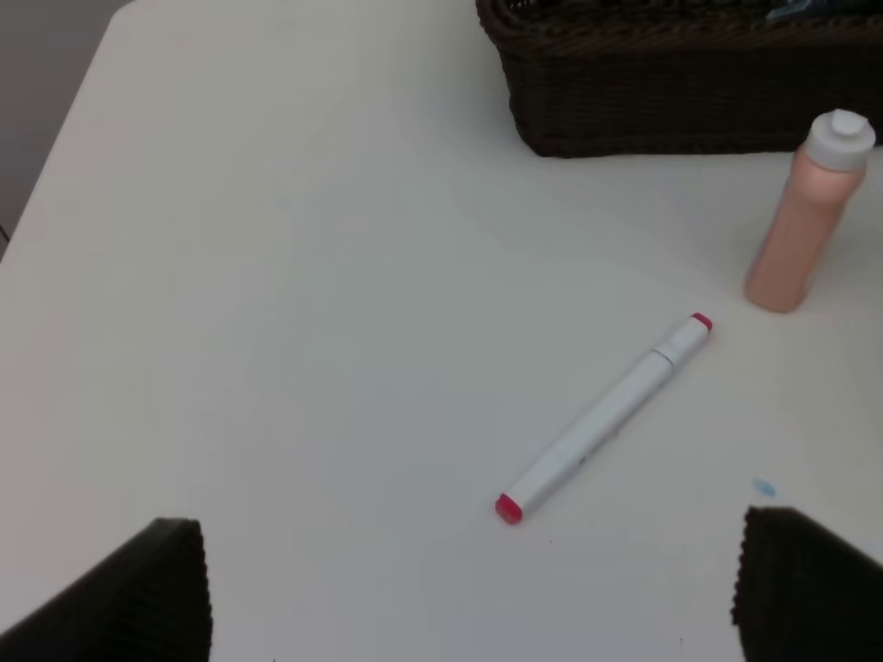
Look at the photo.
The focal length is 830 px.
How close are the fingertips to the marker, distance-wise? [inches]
Measured from the fingertips, the marker is 10.6 inches away.
